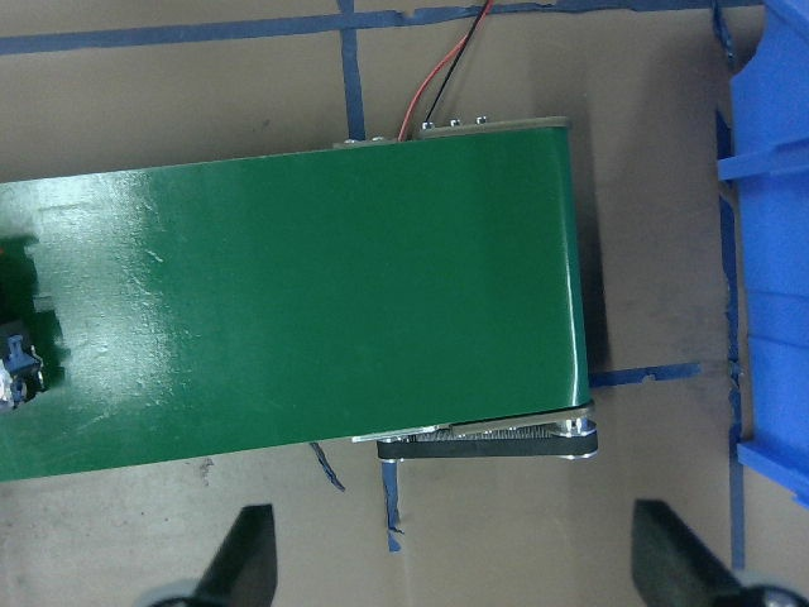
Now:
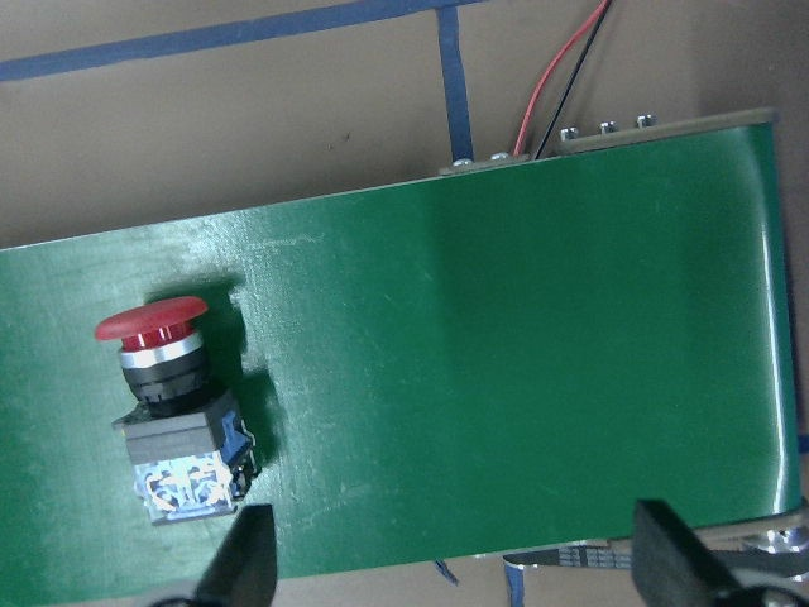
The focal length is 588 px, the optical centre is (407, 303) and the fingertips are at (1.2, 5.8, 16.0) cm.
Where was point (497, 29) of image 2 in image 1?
[387, 50]
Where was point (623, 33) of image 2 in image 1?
[480, 61]
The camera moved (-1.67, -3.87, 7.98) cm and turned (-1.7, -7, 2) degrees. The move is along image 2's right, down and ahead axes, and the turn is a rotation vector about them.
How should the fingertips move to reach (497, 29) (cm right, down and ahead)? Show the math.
Same point in image 1: (387, 50)
Lens distortion: small
Without the rotation = (387, 50) rotated by (1.7, 7, -2) degrees = (450, 28)
Shift in x = 450 − 497 = -47 px
Pixels from centre = 450 − 407 = 43 px
Depth = (focal length × move right − pixels from centre × move ahead) / shift = (588 × (-1.67) − 43 × 7.98) / (-47) = (-981.96 − 343.14) / (-47) = -1325.1 / (-47) = 28.2 cm
Right of the camera = (x − centre x) × depth / focal length = (497 − 407) × 28.2 / 588 = 4.3 cm
Down from the camera = (y − centre y) × depth / focal length = (29 − 303) × 28.2 / 588 = -13.1 cm
From the fingertips = (right, down, depth) − fingertips = (4.3, -13.1, 28.2) − (1.2, 5.8, 16.0) = (3.1, -18.9, 12.2) cm
Would the fingertips close on that exact spot? no
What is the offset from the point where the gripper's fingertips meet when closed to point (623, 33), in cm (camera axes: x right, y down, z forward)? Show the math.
Same point in image 1: (480, 61)
Lens distortion: small
Without the rotation = (480, 61) rotated by (1.7, 7, -2) degrees = (547, 31)
Shift in x = 547 − 623 = -76 px
Pixels from centre = 547 − 407 = 140 px
Depth = (focal length × move right − pixels from centre × move ahead) / shift = (588 × (-1.67) − 140 × 7.98) / (-76) = (-981.96 − 1117.2) / (-76) = -2099.16 / (-76) = 27.6 cm
Right of the camera = (x − centre x) × depth / focal length = (623 − 407) × 27.6 / 588 = 10.1 cm
Down from the camera = (y − centre y) × depth / focal length = (33 − 303) × 27.6 / 588 = -12.7 cm
From the fingertips = (right, down, depth) − fingertips = (10.1, -12.7, 27.6) − (1.2, 5.8, 16.0) = (8.9, -18.5, 11.6) cm
Would the fingertips close on that exact spot? no
